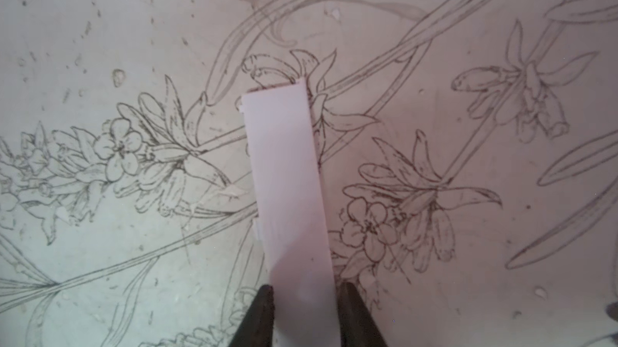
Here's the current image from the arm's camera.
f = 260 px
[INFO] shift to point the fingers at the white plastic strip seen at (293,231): Left: 0.01 metres, up: 0.02 metres
